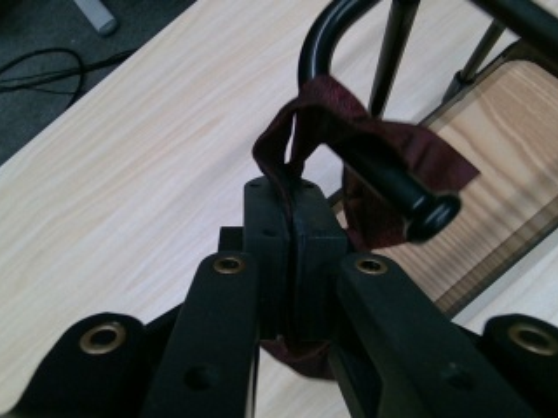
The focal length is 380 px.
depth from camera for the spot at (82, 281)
Roughly 28.7 centimetres.
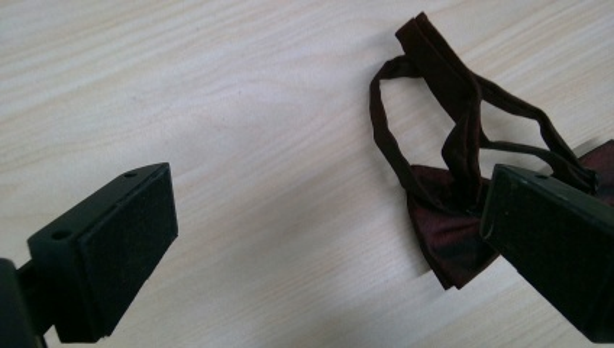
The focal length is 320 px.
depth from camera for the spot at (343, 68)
Roughly 16.3 centimetres.
